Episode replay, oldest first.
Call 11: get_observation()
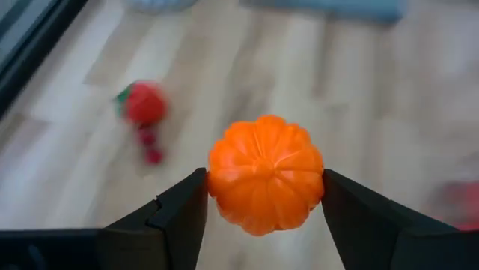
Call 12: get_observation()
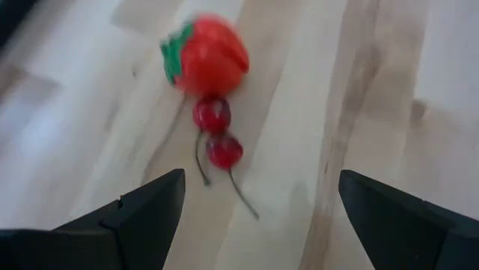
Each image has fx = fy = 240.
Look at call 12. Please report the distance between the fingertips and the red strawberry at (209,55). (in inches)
2.7 inches.

